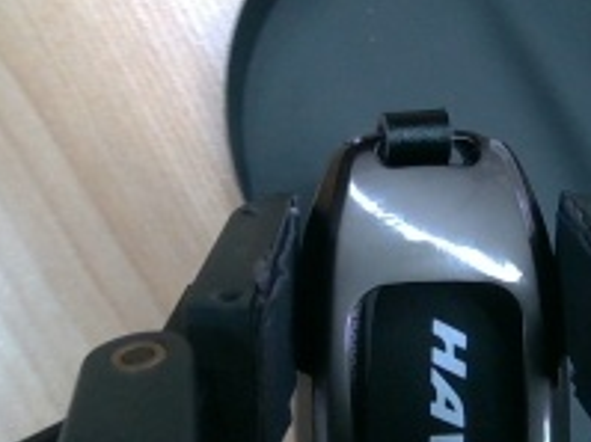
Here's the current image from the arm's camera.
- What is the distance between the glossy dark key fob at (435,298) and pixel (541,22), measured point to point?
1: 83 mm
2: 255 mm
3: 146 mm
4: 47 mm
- 3
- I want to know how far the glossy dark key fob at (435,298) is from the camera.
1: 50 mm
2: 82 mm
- 2
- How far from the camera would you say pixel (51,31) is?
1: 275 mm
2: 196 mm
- 2
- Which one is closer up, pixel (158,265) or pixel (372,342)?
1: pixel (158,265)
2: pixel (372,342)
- 2
